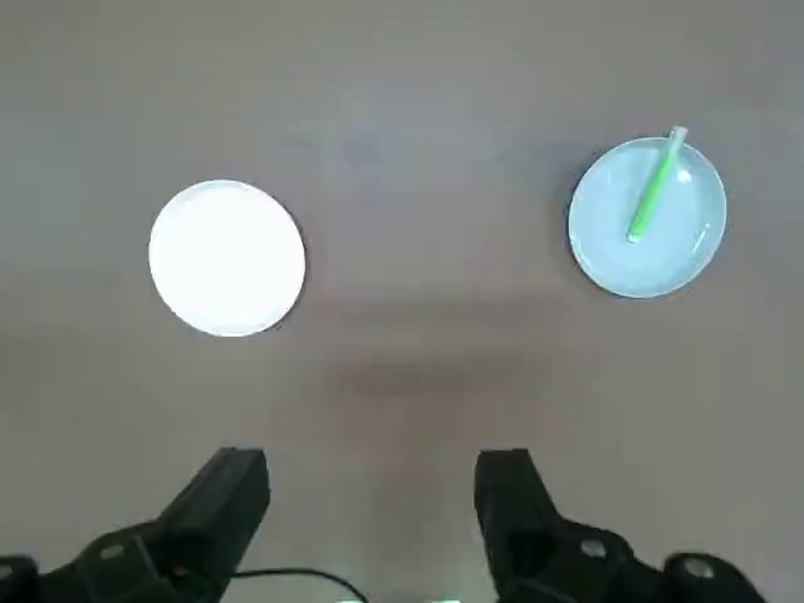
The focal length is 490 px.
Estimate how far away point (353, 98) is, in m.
0.555
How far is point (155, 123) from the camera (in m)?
0.559
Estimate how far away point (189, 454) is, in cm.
63.1
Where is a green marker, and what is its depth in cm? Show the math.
Pixel: (648, 204)
Edge pixels: (632, 241), (681, 127)
Size in the image = sqrt((681 - 632)**2 + (241 - 127)**2) = 124 px
Real size ~ 13.3 cm
Distance = focal length * real size / size in the image = 490 * 13.3 / 124 = 52.6 cm
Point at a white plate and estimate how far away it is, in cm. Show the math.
Pixel: (680, 244)
Edge pixels: (569, 217), (725, 217)
Size in the image = 725 - 569 = 156 px
Real size ~ 18.3 cm
Distance = focal length * real size / size in the image = 490 * 18.3 / 156 = 57.5 cm
